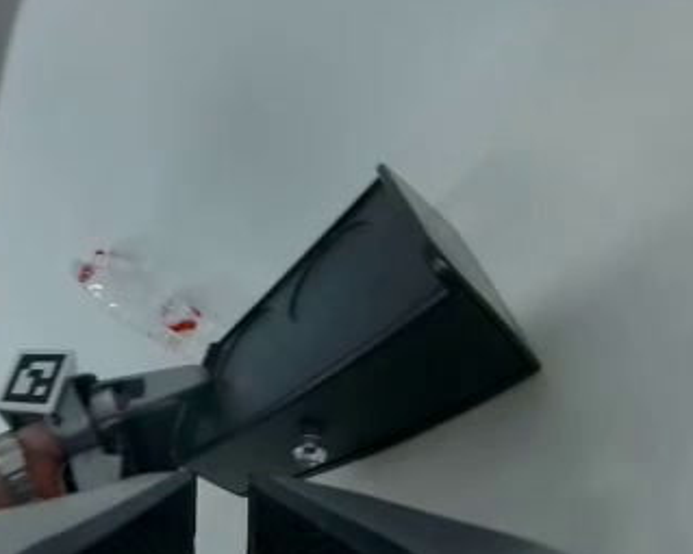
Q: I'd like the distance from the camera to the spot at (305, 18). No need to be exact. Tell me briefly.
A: 33 centimeters from the camera.
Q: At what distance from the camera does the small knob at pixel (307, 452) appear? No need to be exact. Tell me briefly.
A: About 17 centimeters.
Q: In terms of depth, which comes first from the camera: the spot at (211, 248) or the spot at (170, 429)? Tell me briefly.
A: The spot at (170, 429) sits closer.
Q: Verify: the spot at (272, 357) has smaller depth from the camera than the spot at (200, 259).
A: Yes.
